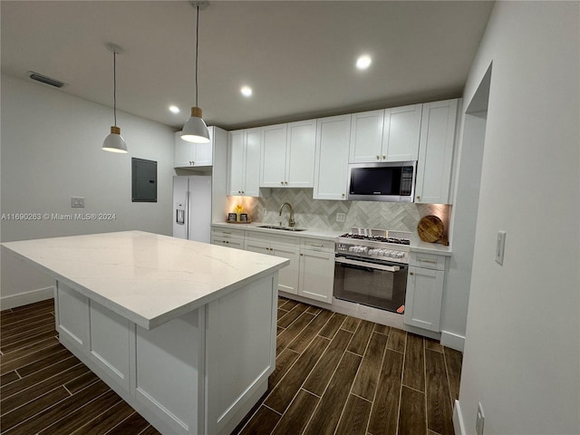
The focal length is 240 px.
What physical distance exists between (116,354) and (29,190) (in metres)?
2.48

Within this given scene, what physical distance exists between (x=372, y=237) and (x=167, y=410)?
2.41m

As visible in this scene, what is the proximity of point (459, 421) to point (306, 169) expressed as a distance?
269 cm

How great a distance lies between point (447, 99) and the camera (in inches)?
100

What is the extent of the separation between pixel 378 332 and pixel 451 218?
133cm

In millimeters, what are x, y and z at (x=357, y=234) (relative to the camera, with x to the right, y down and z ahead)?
(868, 216, 3027)

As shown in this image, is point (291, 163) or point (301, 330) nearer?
point (301, 330)

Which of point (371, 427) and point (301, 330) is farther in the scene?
point (301, 330)

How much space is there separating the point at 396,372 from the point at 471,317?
2.84ft

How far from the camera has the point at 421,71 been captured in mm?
2045

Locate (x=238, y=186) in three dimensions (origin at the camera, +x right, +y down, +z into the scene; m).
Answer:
(-0.82, -0.50, 3.78)

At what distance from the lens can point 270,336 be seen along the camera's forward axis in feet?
5.05

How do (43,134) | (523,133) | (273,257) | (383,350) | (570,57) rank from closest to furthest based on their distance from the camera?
1. (570,57)
2. (523,133)
3. (273,257)
4. (383,350)
5. (43,134)

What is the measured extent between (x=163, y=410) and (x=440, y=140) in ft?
10.0

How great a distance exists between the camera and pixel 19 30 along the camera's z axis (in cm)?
175

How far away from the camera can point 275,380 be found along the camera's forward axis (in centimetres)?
171

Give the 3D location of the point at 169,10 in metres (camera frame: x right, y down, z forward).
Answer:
(-0.77, -1.32, 1.50)

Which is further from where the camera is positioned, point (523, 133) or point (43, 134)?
point (43, 134)

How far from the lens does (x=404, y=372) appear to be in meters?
1.83

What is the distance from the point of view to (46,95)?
2670 millimetres

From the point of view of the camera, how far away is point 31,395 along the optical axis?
4.97 ft

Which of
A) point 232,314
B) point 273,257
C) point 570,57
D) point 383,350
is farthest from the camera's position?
point 383,350

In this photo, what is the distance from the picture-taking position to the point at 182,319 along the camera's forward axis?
3.60 feet
